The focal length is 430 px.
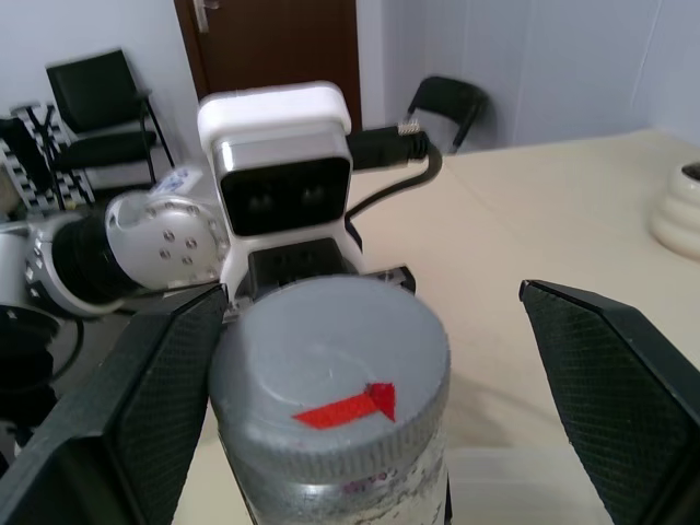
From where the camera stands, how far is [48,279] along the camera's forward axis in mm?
244

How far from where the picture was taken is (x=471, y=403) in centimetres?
30.6

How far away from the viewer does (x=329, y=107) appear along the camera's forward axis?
5.19 inches

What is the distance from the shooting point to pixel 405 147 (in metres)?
0.168

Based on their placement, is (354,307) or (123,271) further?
(123,271)

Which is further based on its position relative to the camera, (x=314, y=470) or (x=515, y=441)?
(x=515, y=441)

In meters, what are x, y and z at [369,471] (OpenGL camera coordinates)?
(0.004, -0.035, -0.069)

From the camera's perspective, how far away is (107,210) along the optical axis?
244 millimetres

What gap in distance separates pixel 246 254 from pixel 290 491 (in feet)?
0.347

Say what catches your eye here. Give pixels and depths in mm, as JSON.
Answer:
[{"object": "grey ribbed lid", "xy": [334, 350], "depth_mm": 82}]

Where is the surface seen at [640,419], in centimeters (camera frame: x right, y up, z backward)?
(4.5, -2.4, -6.4)

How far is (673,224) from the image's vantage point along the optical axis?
437 mm

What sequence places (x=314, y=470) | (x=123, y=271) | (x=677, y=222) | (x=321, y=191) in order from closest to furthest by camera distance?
(x=314, y=470)
(x=321, y=191)
(x=123, y=271)
(x=677, y=222)

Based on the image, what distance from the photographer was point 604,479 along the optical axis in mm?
72

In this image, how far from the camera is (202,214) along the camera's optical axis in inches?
9.07

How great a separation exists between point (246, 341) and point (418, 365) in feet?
0.115

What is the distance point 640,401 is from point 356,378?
0.145 feet
